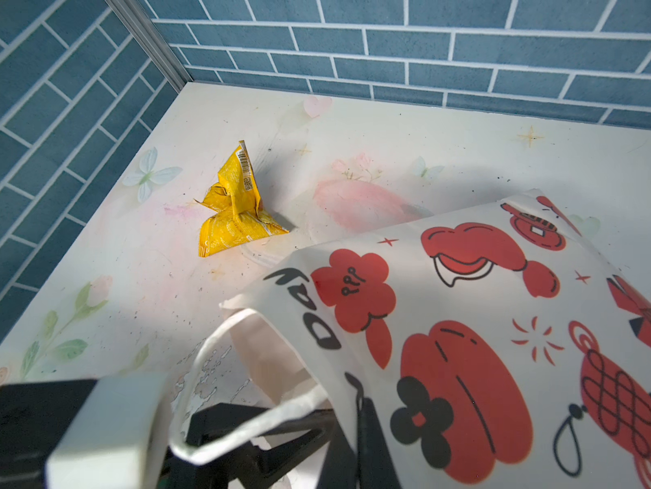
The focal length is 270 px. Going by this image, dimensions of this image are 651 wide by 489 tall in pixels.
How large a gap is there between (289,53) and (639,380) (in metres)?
0.556

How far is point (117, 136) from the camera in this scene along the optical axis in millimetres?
586

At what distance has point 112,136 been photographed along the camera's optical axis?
57.7cm

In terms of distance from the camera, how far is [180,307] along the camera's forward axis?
0.389 m

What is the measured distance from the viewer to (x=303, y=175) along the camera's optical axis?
428 millimetres

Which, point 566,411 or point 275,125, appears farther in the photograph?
point 275,125

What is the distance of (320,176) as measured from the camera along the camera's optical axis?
16.50 inches

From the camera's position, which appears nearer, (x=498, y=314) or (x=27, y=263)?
(x=498, y=314)

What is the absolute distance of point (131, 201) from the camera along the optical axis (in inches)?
20.04

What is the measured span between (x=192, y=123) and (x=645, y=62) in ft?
2.188

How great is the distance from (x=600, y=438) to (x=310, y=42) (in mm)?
530

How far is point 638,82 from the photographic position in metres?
0.298

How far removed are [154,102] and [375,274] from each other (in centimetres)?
68.5

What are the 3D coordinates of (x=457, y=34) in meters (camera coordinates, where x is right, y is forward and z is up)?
(0.172, 0.348, 0.252)

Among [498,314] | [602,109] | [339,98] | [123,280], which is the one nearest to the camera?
[498,314]

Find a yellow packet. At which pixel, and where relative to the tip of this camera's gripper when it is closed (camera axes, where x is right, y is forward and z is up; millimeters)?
(233, 207), offset (-117, 255, 95)

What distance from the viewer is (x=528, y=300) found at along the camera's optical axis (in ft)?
0.463

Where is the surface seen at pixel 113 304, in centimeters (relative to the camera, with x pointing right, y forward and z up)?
(-30.1, 42.6, -8.2)
